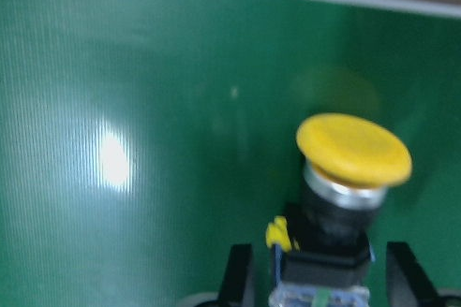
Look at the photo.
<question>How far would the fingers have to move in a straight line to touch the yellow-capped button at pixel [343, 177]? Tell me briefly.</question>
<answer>The yellow-capped button at pixel [343, 177] sits 1.6 inches from the gripper's fingertips.</answer>
